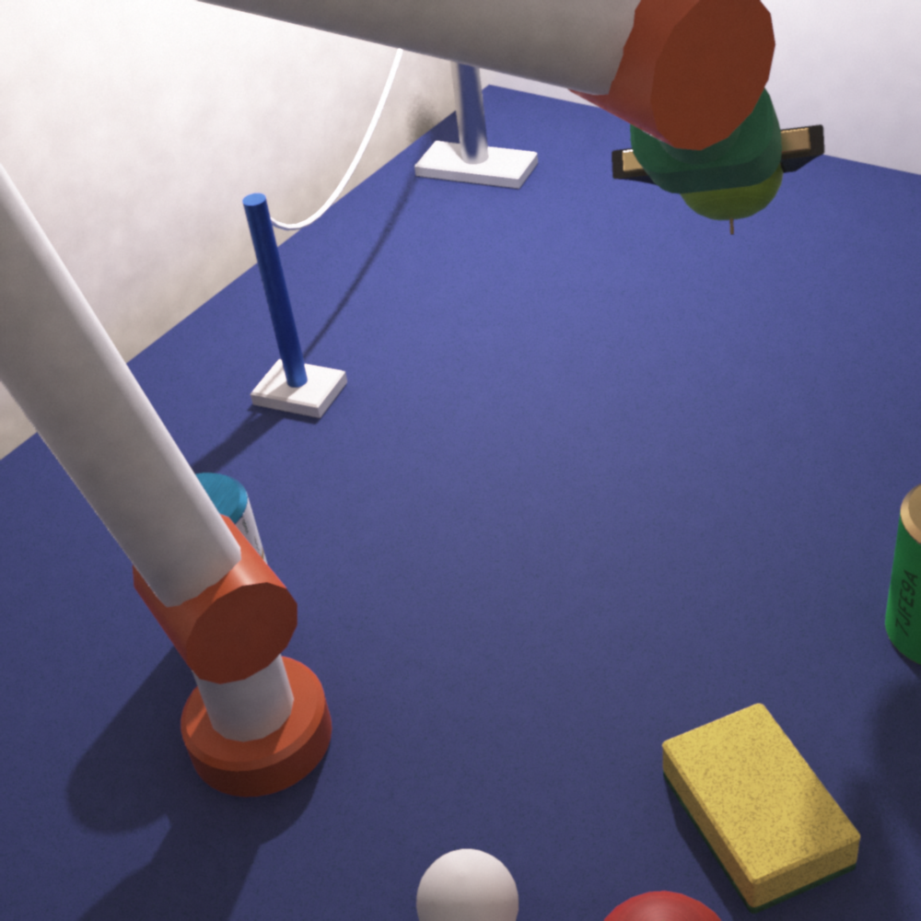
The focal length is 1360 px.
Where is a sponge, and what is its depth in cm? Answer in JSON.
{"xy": [759, 808], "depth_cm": 77.6}
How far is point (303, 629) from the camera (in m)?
0.964
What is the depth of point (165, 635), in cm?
97.4
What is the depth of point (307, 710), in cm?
86.4
